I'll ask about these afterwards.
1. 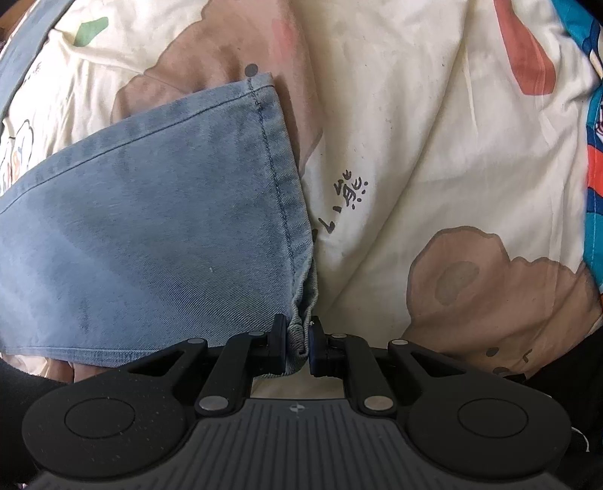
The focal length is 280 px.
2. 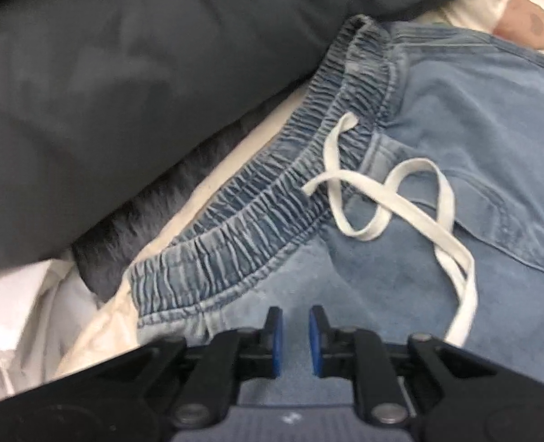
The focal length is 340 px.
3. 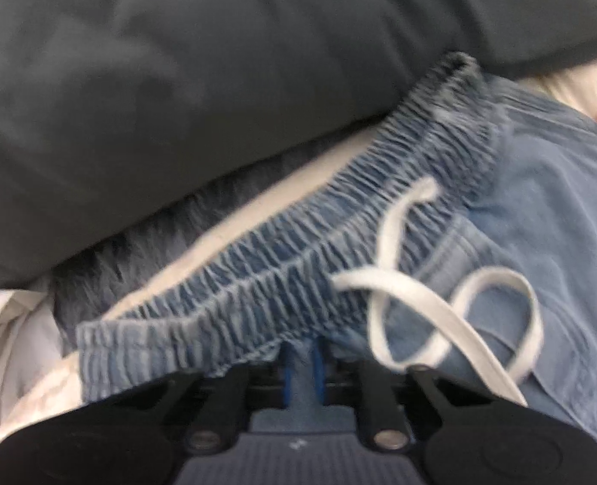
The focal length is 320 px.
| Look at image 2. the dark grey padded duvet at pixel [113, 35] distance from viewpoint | 15.8 centimetres |
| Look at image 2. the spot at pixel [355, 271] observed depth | 21.4 centimetres |
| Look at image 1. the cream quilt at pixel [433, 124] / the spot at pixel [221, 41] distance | 17.1 centimetres |
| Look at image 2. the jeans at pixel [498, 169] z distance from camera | 21.4 centimetres |
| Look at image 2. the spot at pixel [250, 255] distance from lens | 21.6 centimetres |
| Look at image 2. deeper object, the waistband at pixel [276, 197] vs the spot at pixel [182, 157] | The spot at pixel [182, 157] |
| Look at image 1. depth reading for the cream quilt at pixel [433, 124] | 15.9 centimetres |
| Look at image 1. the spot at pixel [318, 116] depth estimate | 16.6 centimetres |
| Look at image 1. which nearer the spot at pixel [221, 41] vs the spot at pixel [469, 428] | The spot at pixel [469, 428] |
